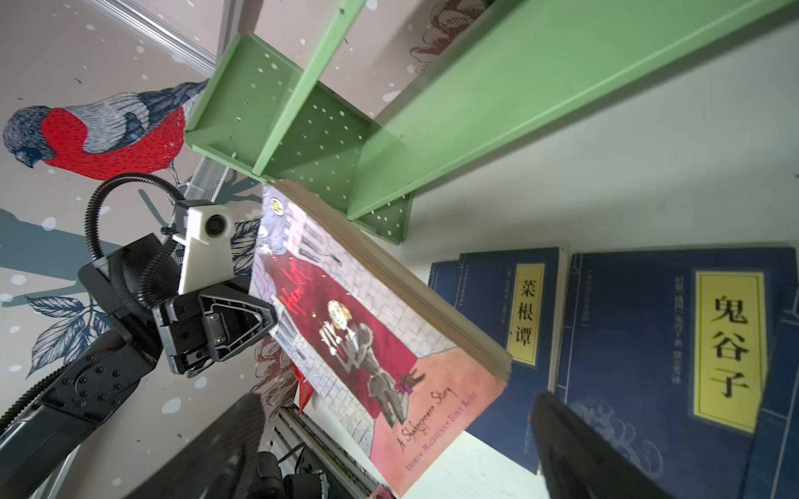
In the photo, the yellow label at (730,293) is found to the right of the gripper.
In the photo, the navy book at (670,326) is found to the right of the gripper.
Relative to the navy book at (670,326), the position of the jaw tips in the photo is lower.
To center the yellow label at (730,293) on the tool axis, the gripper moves 22.3 centimetres right and 2.4 centimetres down.
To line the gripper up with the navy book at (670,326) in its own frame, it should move 20.0 centimetres right and 5.4 centimetres down.
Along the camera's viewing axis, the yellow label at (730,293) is 18.7 centimetres out.
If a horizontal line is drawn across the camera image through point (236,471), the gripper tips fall above it.
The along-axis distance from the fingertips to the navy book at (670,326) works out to 9.4 centimetres.
